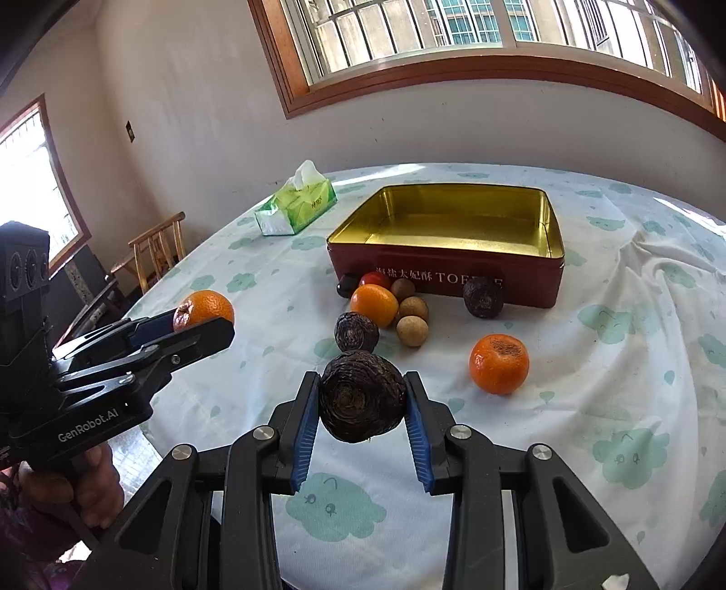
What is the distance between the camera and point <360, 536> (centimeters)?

Around 12.2cm

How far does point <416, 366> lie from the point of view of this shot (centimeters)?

Around 20.6cm

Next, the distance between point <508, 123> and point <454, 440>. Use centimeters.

Around 75.5cm

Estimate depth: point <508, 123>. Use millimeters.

Around 515mm

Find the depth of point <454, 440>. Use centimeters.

Around 7.2cm

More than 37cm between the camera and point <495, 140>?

Yes

